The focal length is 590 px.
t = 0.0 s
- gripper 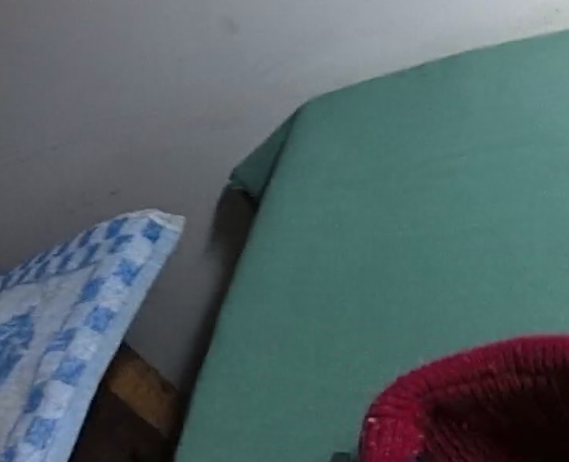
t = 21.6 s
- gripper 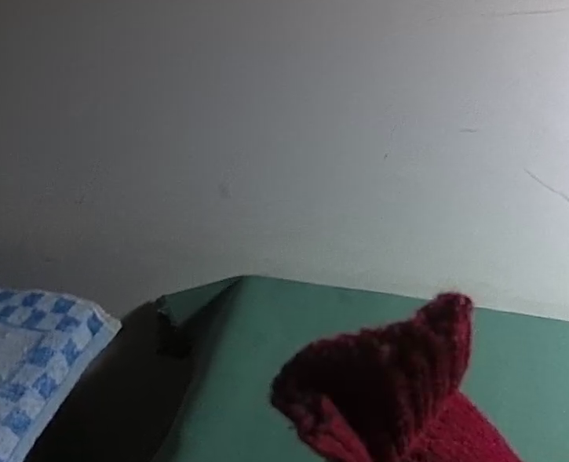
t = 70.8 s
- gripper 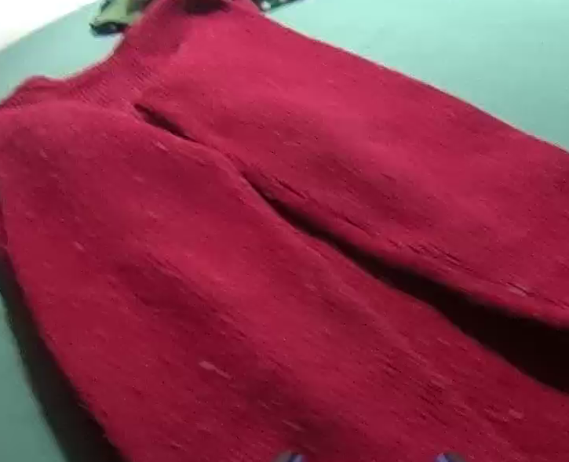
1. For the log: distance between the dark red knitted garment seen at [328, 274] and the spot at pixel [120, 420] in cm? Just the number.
9.8
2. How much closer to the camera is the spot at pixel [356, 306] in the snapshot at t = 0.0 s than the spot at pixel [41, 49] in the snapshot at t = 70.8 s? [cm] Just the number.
33.3
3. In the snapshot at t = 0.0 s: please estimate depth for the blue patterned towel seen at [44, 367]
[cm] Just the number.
36.2
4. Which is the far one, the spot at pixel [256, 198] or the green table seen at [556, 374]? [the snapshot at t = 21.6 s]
spot at pixel [256, 198]
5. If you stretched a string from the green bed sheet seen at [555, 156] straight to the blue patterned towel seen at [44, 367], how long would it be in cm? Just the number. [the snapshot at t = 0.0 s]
33.0
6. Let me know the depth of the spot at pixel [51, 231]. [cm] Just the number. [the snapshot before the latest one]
56.9
